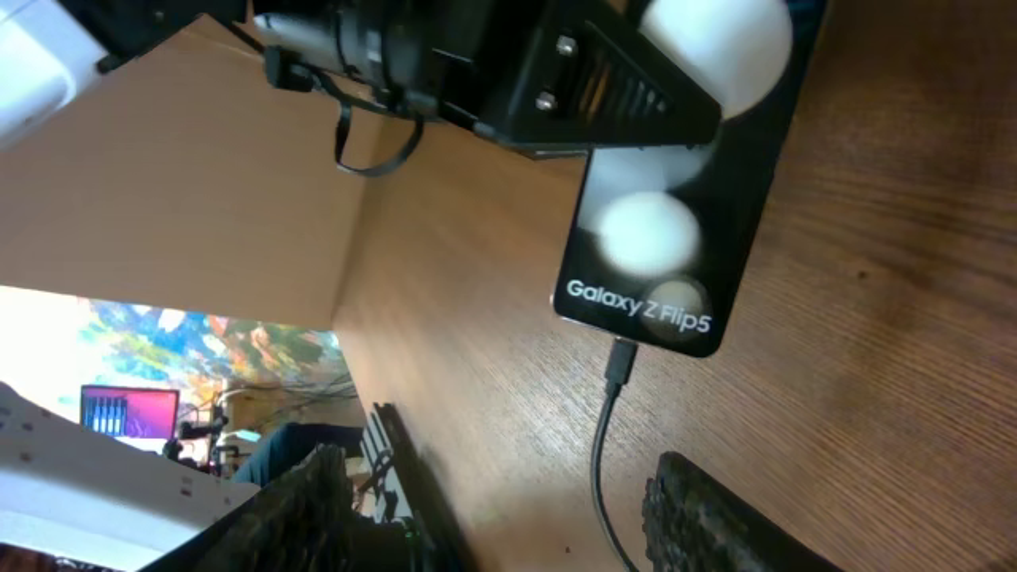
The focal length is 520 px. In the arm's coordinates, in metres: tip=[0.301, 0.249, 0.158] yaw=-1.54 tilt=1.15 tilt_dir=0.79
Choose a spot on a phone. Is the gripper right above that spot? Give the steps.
Phone: pixel (672, 199)
Spot straight below the gripper: (903, 458)
Offset right in the picture ~ -0.034 m
Offset up in the picture ~ 0.097 m
Picture right, in the arm's axes = (cos(yaw), sin(yaw)) = (cos(-1.54), sin(-1.54)) = (0.031, -1.000)
Picture up, in the arm's axes = (-sin(yaw), cos(yaw)) = (1.000, 0.031)
Move = offset right * picture right + offset up * picture up = -0.034 * (0.031, -1.000) + 0.097 * (1.000, 0.031) = (0.096, 0.037) m
Goal = tip + move = (0.301, 0.249) + (0.096, 0.037) = (0.397, 0.286) m
Length of the move = sqrt(0.096**2 + 0.037**2) = 0.103 m
Lined up (within 0.02 m)? 0.103 >= 0.02, so no
